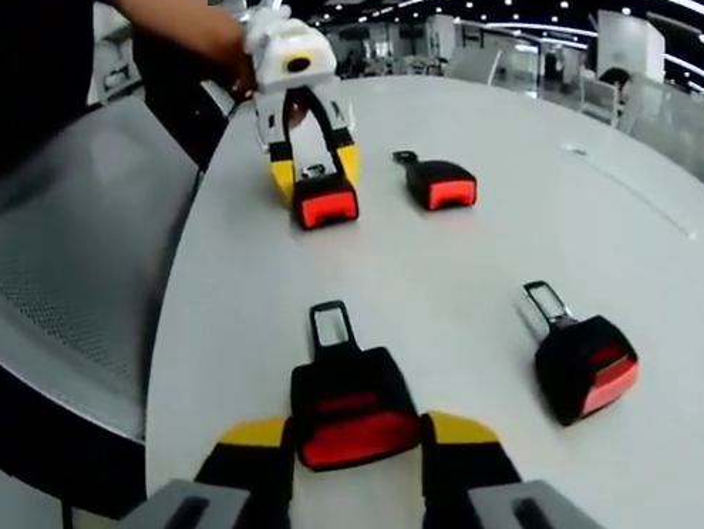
Which of the point at (582, 293) or the point at (273, 202) is the shorter distance from the camera? The point at (582, 293)
The point at (580, 137) is less than 200mm from camera, true? Reply YES or NO. NO
Depth comparison between the point at (411, 192) and the point at (482, 159): which is farther? The point at (482, 159)
Give me the depth of the point at (418, 125). 510mm
How much distance separates the camera from the point at (484, 445)? 73mm
